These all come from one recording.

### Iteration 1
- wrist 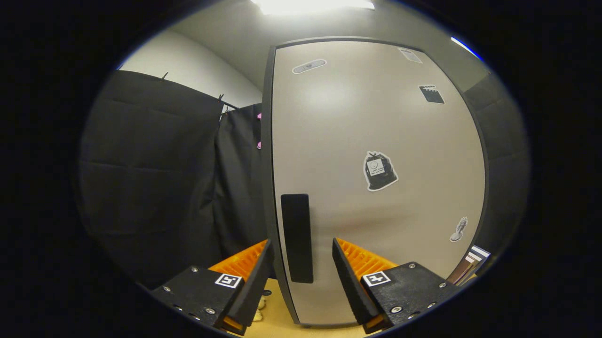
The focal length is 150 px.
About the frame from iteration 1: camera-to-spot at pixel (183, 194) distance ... 77 centimetres

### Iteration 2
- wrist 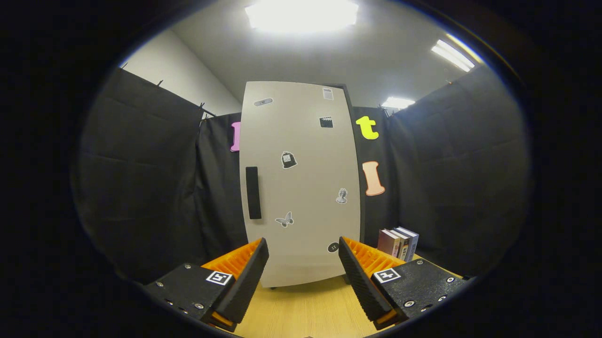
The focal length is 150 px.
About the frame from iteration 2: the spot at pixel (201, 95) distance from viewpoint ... 134 centimetres
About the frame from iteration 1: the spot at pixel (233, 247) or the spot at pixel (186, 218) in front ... the spot at pixel (186, 218)
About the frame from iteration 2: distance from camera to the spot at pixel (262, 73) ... 184 centimetres
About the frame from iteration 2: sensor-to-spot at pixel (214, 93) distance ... 163 centimetres
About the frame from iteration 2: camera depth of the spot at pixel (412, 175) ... 103 centimetres
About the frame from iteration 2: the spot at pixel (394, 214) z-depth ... 111 centimetres
